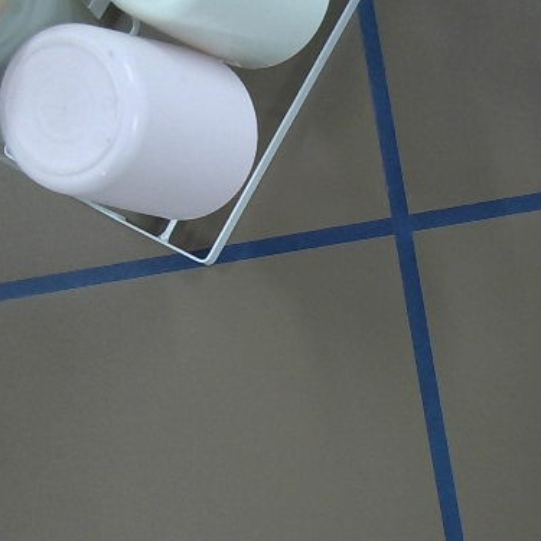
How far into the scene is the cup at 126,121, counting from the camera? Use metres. 0.234 m.
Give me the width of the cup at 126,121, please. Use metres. 0.062 m.
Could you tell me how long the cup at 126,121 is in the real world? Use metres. 0.100 m.
